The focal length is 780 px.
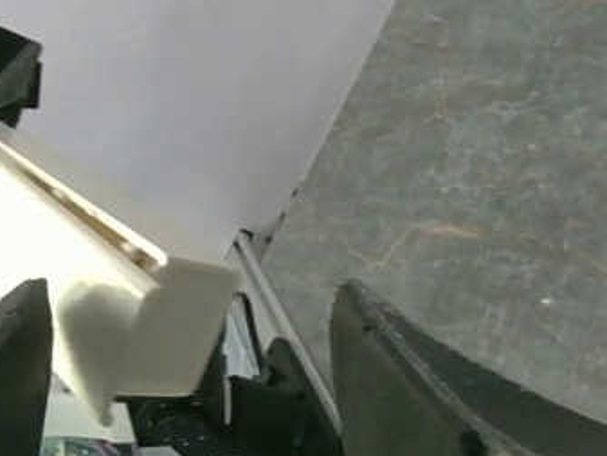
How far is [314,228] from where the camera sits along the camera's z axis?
28.69 inches

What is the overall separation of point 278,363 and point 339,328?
1.780 feet

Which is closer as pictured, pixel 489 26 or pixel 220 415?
pixel 220 415

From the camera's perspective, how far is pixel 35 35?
0.736 metres

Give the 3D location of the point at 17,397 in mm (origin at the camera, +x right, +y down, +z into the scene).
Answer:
(-43, 25, 112)

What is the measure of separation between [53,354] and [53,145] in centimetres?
68.5

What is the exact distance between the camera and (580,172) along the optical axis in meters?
0.463

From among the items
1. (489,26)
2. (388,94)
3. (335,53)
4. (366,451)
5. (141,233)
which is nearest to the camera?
(366,451)

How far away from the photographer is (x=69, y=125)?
78.1cm

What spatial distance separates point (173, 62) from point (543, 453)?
75.6cm

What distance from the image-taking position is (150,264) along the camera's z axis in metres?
0.144

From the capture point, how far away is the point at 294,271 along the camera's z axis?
732 mm

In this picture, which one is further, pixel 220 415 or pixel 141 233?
pixel 220 415

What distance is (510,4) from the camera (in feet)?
1.897

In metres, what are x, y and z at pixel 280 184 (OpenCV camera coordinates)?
(-0.029, -0.049, 0.876)

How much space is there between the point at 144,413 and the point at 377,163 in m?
0.286

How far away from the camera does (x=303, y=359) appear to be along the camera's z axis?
0.660 m

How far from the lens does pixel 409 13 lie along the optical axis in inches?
27.96

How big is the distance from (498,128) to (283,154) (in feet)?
1.166

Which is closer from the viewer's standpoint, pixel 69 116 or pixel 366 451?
pixel 366 451

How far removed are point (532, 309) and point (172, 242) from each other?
13.51 inches

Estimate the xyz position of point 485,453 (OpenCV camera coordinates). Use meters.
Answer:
(0.016, 0.021, 0.075)

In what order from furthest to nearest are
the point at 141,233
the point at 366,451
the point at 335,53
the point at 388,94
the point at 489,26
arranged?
the point at 335,53 > the point at 388,94 > the point at 489,26 > the point at 141,233 > the point at 366,451
